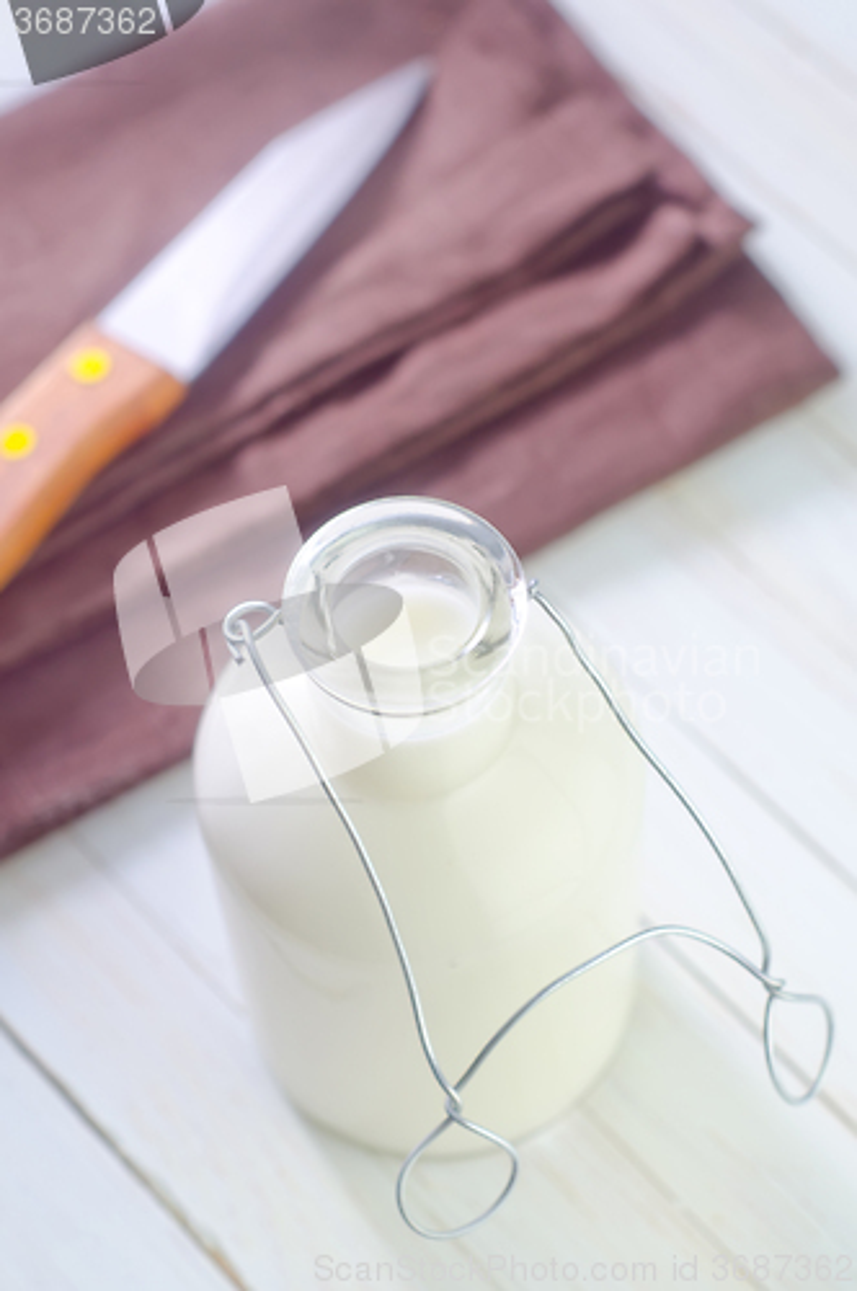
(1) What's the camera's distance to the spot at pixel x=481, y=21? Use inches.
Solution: 21.3 inches
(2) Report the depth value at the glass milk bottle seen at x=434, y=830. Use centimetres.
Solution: 34.9 centimetres
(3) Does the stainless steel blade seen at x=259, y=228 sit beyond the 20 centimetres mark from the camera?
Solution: yes
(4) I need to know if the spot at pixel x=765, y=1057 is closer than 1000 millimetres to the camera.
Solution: yes
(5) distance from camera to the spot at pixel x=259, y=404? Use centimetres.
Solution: 49.0 centimetres
